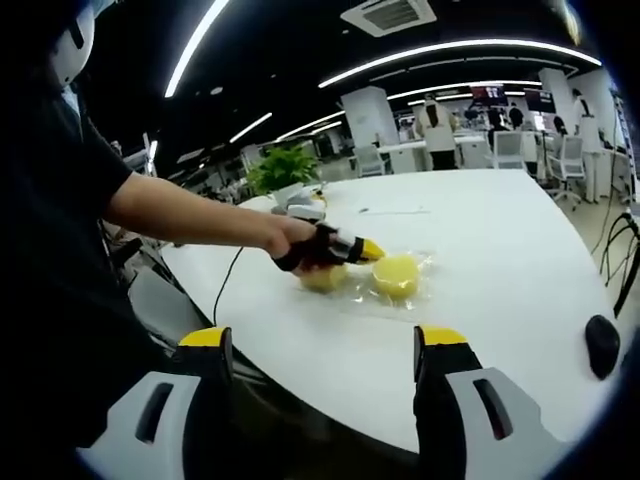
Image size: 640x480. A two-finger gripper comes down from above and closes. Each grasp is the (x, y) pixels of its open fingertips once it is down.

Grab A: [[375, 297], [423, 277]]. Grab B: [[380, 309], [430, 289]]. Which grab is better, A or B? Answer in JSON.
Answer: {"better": "A", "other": "slips"}

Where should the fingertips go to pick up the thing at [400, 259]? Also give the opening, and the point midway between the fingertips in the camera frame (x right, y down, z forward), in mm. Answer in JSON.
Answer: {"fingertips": [[370, 282], [421, 273]], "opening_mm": 90, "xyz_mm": [128, 71, 345]}

